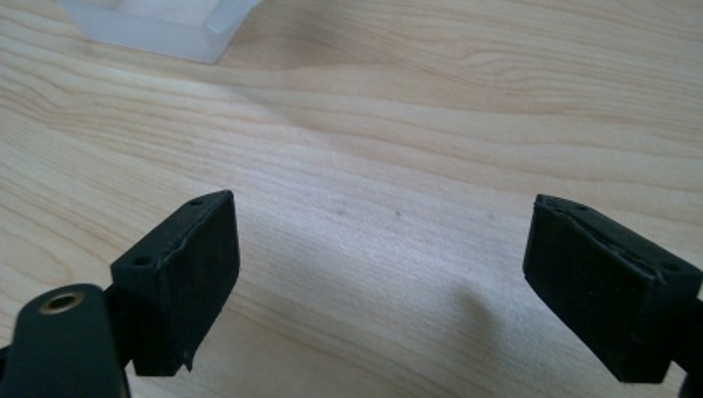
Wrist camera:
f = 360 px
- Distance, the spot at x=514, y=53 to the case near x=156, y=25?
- That's roughly 168 mm.
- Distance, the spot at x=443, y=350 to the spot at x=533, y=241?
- That's roughly 42 mm.
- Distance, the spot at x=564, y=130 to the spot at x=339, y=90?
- That's roughly 96 mm.
